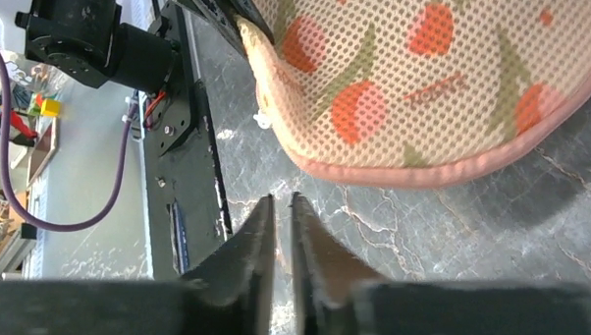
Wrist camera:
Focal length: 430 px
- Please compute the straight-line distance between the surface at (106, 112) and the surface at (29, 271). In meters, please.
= 0.330
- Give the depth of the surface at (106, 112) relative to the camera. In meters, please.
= 0.602
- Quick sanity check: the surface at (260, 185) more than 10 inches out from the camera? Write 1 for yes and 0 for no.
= 1
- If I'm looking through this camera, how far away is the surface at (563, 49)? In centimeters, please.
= 15.8
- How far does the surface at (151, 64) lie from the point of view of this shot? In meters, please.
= 0.432
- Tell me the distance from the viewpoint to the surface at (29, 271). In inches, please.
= 28.0
